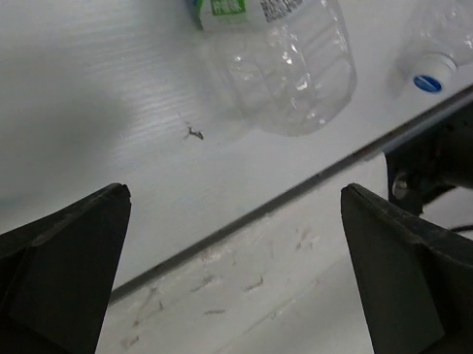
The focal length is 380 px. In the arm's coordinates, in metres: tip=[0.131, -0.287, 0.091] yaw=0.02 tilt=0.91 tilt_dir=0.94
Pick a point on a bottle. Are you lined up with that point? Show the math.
Bottle: at (462, 12)
Where the gripper would land, going straight down: (147, 155)
Gap right in the image: about 0.278 m
Gap up in the image: about 0.095 m
Image right, in the arm's axes = (cos(yaw), sin(yaw)) = (cos(0.02), sin(0.02)) = (1.000, 0.020)
Image up, in the arm's axes = (-sin(yaw), cos(yaw)) = (-0.020, 1.000)
Move = gap right * image right + gap up * image up = 0.278 * (1.000, 0.020) + 0.095 * (-0.020, 1.000) = (0.276, 0.101) m
Goal = tip + move = (0.131, -0.287) + (0.276, 0.101) = (0.407, -0.186) m
Distance to move = sqrt(0.276^2 + 0.101^2) = 0.294 m
Lined up (within 0.02 m)? 0.294 >= 0.02, so no
